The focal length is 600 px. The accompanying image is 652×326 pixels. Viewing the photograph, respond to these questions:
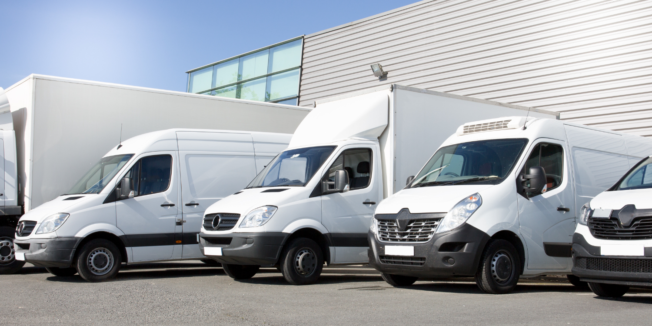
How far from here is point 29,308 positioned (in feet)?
20.6

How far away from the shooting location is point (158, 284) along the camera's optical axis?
28.1 ft

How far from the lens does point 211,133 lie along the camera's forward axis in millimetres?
10641

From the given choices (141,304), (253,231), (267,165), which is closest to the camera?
(141,304)

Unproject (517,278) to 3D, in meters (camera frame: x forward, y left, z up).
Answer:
(7.30, -2.33, -1.41)

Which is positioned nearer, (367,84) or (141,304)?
(141,304)

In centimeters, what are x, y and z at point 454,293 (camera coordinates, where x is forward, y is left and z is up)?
(749, -161, -163)

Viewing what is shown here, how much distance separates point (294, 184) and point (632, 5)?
9525 mm

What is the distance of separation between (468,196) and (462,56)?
1021 centimetres

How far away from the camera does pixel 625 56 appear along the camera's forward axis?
13477mm

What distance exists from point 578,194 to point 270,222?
165 inches

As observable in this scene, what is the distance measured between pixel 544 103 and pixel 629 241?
9093 mm

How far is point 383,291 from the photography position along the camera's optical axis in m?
7.58

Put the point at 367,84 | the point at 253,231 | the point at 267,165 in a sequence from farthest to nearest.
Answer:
the point at 367,84
the point at 267,165
the point at 253,231

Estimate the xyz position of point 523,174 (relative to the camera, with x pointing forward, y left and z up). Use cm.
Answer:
(744, -246, -15)

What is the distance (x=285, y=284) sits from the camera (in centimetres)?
853

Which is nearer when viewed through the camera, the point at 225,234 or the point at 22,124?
the point at 225,234

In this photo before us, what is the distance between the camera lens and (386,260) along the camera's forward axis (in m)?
7.49

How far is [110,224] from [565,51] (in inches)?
437

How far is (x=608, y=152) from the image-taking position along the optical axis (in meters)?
8.90

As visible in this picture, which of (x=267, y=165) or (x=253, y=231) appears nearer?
(x=253, y=231)

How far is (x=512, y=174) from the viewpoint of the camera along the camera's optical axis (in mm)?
7402

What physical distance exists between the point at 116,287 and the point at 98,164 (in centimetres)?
287
